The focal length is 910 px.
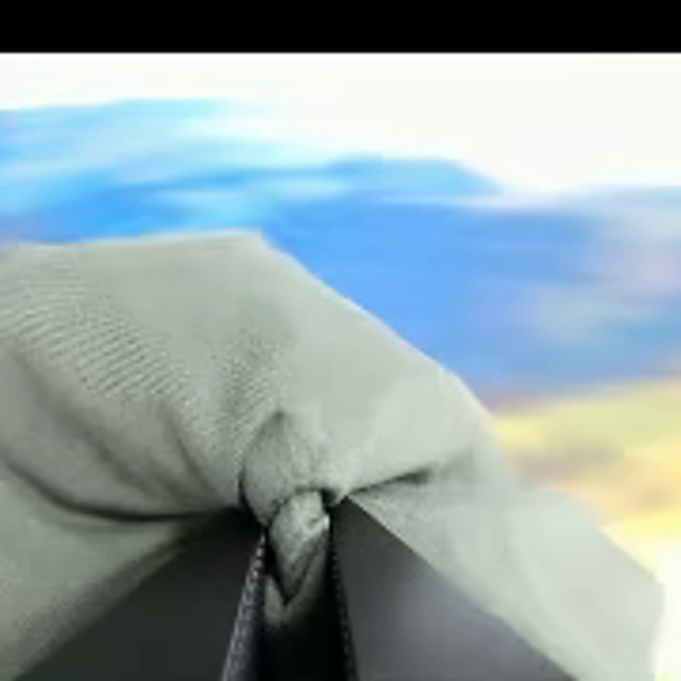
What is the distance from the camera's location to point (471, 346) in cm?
47.3

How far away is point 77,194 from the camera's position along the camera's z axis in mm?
494

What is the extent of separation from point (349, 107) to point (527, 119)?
4.15 inches

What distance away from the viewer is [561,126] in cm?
54.9

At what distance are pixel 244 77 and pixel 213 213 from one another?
101 millimetres

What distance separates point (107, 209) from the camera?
0.49 metres

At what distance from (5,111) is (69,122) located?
0.04 metres

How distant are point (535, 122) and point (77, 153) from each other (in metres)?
0.27

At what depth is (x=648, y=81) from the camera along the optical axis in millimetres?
571

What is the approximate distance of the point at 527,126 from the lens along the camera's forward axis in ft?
1.79

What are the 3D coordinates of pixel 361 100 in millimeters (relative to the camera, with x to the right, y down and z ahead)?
(12, -142, 546)

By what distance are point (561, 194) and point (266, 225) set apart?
0.17 metres

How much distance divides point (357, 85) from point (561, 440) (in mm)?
245

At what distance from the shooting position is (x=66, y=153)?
0.51 meters

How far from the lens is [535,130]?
1.792 feet

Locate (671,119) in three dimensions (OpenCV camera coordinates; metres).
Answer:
(0.196, -0.131, 0.558)

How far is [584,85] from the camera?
565 mm

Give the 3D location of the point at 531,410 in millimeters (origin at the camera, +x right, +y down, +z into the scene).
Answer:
(96, 35, 462)
